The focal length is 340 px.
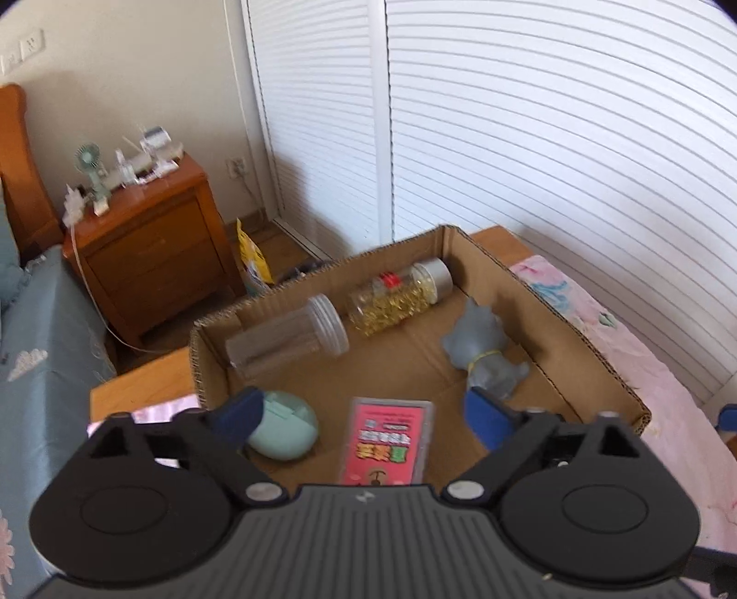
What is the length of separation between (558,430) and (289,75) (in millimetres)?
1100

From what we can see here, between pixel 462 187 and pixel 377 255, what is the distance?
359 mm

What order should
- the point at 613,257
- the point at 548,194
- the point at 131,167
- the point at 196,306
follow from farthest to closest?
1. the point at 196,306
2. the point at 131,167
3. the point at 548,194
4. the point at 613,257

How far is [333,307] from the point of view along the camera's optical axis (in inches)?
10.37

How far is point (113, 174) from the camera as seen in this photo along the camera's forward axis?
2.714ft

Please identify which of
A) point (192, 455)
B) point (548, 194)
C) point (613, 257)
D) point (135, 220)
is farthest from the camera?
point (135, 220)

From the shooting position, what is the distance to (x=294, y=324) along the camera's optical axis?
261mm

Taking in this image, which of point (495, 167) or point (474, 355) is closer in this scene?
point (474, 355)

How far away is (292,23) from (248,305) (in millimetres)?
894

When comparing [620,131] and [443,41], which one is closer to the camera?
[620,131]

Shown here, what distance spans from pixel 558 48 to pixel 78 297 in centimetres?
114.1

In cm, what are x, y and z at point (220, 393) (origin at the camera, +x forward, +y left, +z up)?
(23.9, 10.9, -6.4)

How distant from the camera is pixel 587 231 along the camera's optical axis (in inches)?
15.94

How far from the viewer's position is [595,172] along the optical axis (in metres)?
0.347

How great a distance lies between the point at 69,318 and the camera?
23.55 inches

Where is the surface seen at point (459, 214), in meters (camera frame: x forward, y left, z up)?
(0.606, -0.176, 0.176)

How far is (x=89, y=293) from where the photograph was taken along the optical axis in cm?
74.3

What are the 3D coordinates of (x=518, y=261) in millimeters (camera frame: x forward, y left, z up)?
(384, -186, 58)

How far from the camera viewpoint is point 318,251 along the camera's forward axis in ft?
4.308

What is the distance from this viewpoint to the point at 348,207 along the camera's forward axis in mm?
979

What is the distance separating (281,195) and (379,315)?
1.232 meters

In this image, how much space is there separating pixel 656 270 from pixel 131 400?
644 millimetres

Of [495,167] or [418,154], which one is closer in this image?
[495,167]
